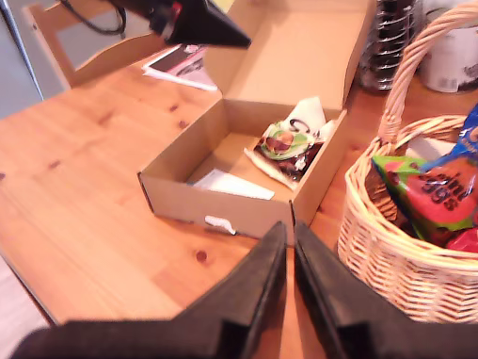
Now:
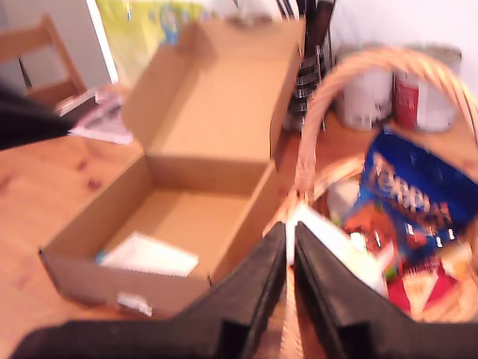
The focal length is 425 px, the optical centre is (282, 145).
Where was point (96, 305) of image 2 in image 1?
[185, 224]
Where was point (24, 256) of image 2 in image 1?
[125, 179]
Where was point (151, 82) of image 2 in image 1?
hidden
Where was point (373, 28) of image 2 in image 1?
out of view
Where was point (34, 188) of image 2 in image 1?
[132, 124]
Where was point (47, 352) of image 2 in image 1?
on the gripper
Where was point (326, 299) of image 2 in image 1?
on the gripper
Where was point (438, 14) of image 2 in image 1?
out of view
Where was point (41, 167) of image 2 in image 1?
[139, 106]
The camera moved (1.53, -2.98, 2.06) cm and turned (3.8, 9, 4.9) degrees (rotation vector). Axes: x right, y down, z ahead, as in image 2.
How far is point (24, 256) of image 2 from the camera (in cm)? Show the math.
Match in image 1: (125, 179)
Lens distortion: small
Corrected for the turn = (125, 179) rotated by (-3.8, -9, -4.9) degrees = (47, 229)
Disparity in y = 229 - 256 = -27 px
Pixels from centre = 229 - 145 = 84 px
Depth = (focal length * move down - pixels from centre * move ahead) / disparity = (425 * (-2.98) - 84 * 2.06) / (-27) = (-1266.5 - 173.04) / (-27) = -1439.54 / (-27) = 53.3 cm
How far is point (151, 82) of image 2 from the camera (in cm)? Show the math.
Match in image 1: hidden, so can't triangulate
Estimated depth ~ 63.0 cm
